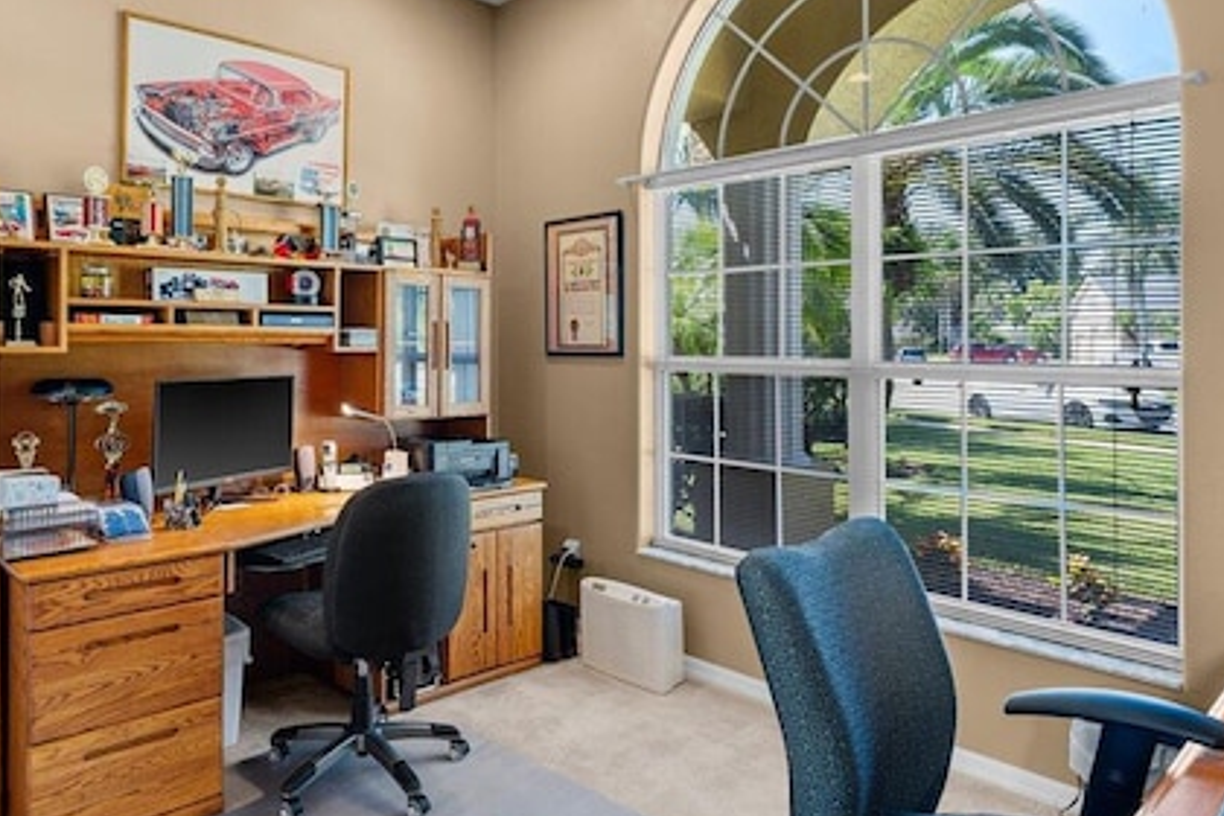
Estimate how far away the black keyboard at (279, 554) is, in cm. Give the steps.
Edges: (239, 566), (329, 542)
True span: about 31.1 cm
Apparent span = sqrt((329 - 239)^2 + (566 - 542)^2) = 93 px
Focal length: about 860 px
Distance from the camera = focal length * true span / apparent span = 860 * 31.1 / 93 = 287.6 cm
